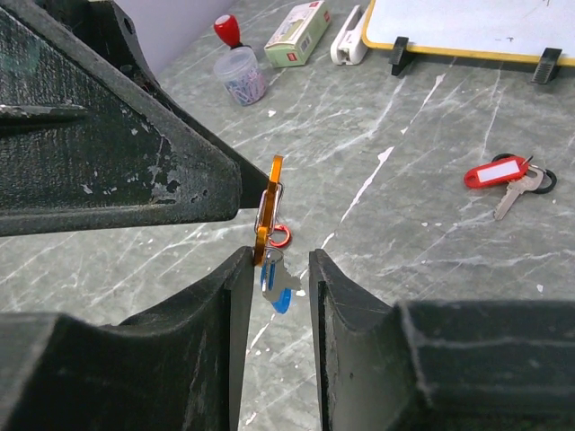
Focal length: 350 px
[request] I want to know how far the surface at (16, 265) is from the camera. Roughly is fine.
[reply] 19 in
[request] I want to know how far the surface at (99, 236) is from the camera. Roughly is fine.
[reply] 18 in
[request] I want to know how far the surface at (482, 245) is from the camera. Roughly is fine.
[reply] 11 in
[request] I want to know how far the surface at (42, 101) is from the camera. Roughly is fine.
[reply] 3 in
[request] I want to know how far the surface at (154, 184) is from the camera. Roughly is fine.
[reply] 3 in
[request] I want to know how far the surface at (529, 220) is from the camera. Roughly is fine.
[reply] 11 in
